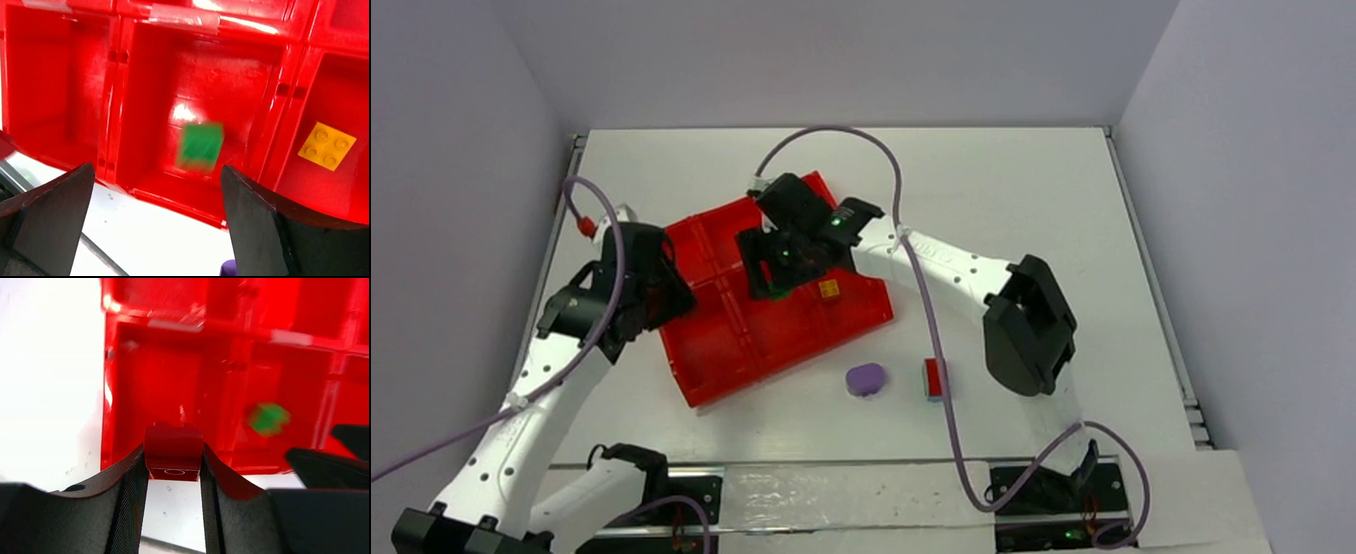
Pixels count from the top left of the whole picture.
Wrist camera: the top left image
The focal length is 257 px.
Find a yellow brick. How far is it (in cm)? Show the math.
Location: (327, 146)
Edge pixels: (308, 137), (345, 155)
Span in pixels = √((345 − 308)² + (155 − 137)²) = 41 px
True span ≈ 3.2 cm
Depth = focal length × true span ÷ span in pixels = 257 × 3.2 ÷ 41 = 20.1 cm
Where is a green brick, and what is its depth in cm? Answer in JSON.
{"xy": [200, 146], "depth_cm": 22.2}
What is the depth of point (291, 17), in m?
0.140
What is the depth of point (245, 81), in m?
0.232
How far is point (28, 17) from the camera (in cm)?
22.8
